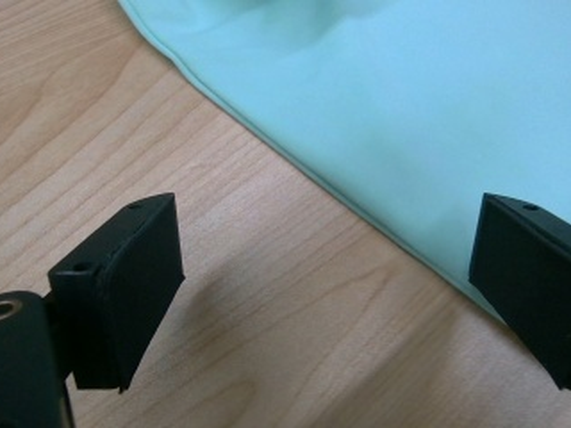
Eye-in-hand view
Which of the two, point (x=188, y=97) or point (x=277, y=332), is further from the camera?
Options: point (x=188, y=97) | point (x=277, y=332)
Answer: point (x=188, y=97)
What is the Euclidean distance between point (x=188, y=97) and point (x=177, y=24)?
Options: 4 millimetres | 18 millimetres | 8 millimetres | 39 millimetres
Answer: 39 millimetres
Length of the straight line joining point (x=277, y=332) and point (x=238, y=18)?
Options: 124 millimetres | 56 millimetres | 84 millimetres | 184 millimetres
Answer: 124 millimetres
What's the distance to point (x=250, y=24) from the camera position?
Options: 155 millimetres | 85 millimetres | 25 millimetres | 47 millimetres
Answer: 155 millimetres
